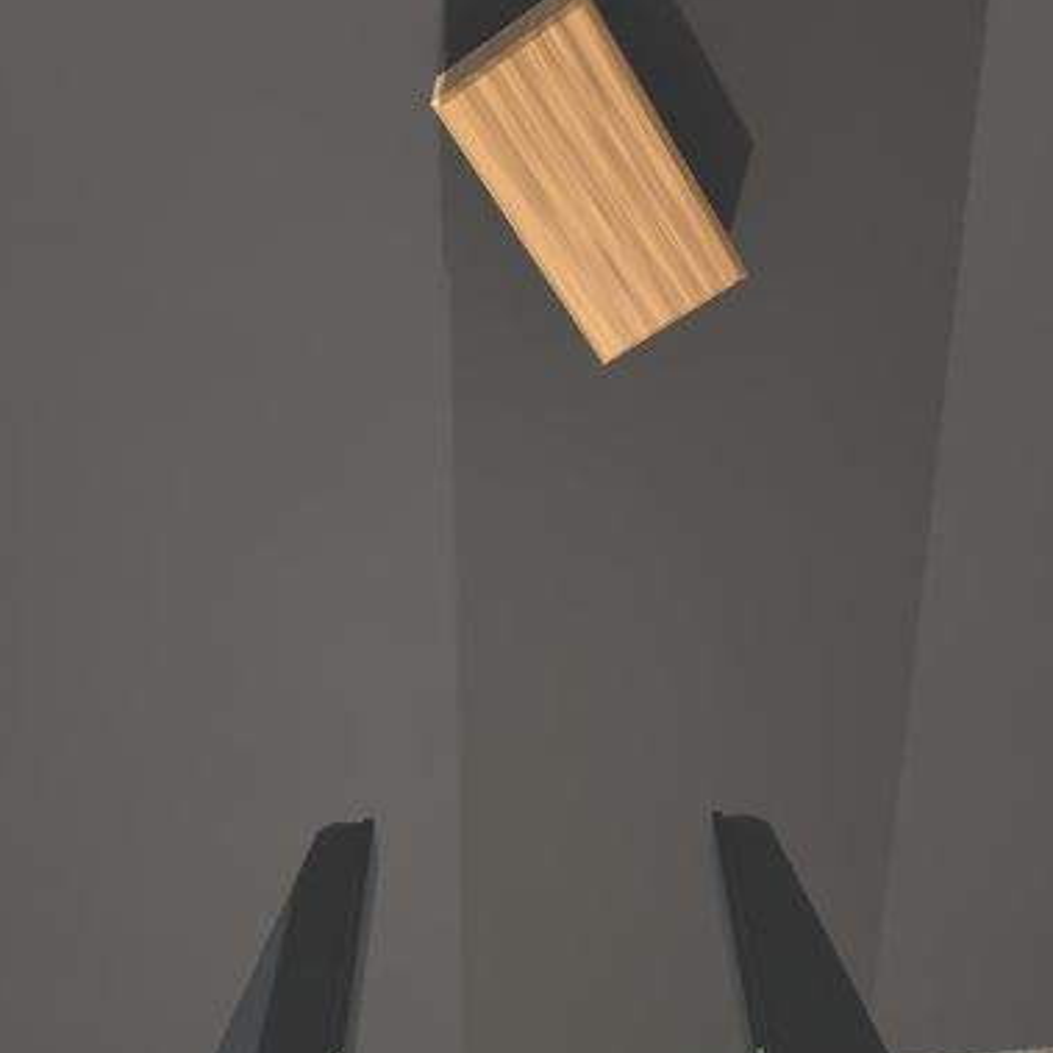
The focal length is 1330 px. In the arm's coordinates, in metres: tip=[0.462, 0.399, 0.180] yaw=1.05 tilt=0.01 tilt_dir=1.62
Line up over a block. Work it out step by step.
Block: pixel (587, 173)
Spot straight below the gripper: (518, 219)
Gap right in the image ≈ 0.014 m
Gap up in the image ≈ 0.008 m
Image right, in the arm's axes = (cos(yaw), sin(yaw)) = (cos(1.05), sin(1.05)) = (0.498, 0.867)
Image up, in the arm's axes = (-sin(yaw), cos(yaw)) = (-0.867, 0.498)
Move = gap right * image right + gap up * image up = 0.014 * (0.498, 0.867) + 0.008 * (-0.867, 0.498) = (0.000, 0.016) m
Target = tip + move = (0.462, 0.399) + (0.000, 0.016) = (0.462, 0.415) m
Length of the move = sqrt(0.000^2 + 0.016^2) = 0.016 m
Lined up already (within 0.02 m)? 0.016 < 0.02, so yes
